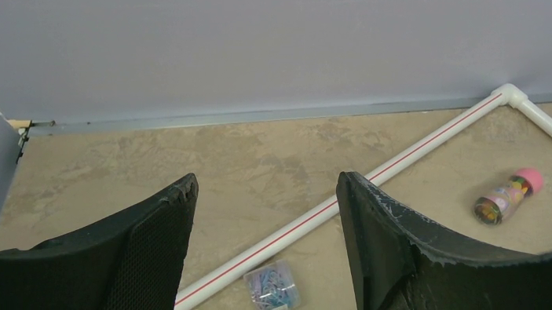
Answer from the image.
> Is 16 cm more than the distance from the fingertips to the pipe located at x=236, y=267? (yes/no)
no
